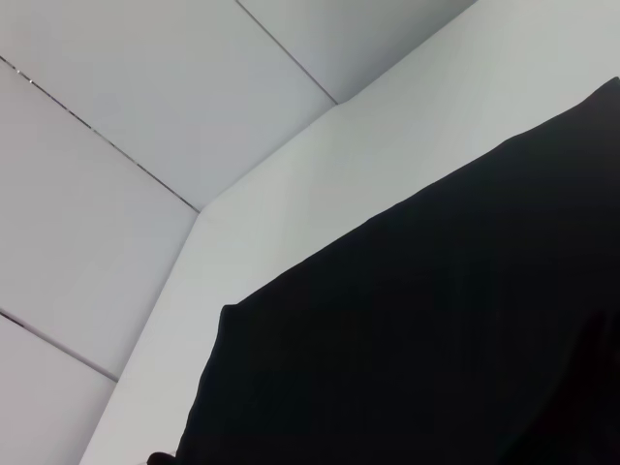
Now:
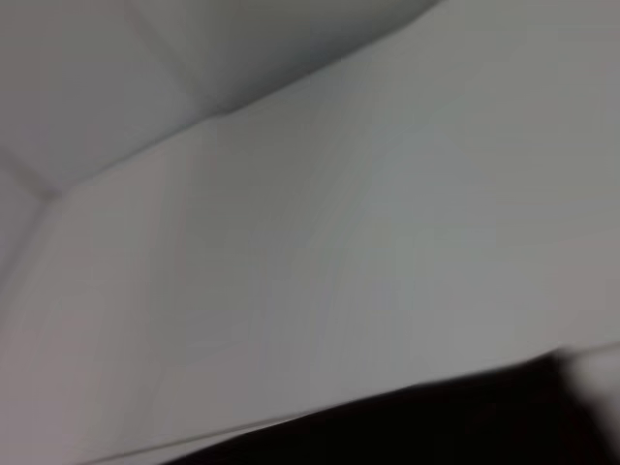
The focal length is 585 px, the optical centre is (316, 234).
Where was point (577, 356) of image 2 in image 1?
out of view
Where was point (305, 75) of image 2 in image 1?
[386, 58]
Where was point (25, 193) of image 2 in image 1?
[134, 204]
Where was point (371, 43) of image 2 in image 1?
[451, 15]
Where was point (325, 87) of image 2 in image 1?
[407, 66]
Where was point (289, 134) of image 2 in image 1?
[373, 116]
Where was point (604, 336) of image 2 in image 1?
out of view
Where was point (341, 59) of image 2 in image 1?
[421, 37]
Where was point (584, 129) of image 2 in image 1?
out of view
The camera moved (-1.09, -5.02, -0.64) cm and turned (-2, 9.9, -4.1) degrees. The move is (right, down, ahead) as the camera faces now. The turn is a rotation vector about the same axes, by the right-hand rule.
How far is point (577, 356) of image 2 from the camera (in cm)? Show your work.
Same point in image 1: out of view, so can't triangulate
Estimated depth ≈ 36.2 cm
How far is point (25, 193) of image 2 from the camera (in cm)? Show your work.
Same point in image 1: (134, 204)
Lens distortion: small
With the camera's turn undone = (134, 204) rotated by (2, -9.9, 4.1) degrees = (19, 163)
Shift in y = 163 − 193 = -30 px
Pixels from centre = 163 − 234 = -71 px
Depth = (focal length × move down − pixels from centre × move ahead) / shift = (585 × (-5.02) − (-71) × (-0.64)) / (-30) = (-2936.7 − 45.44) / (-30) = -2982.14 / (-30) = 99.4 cm
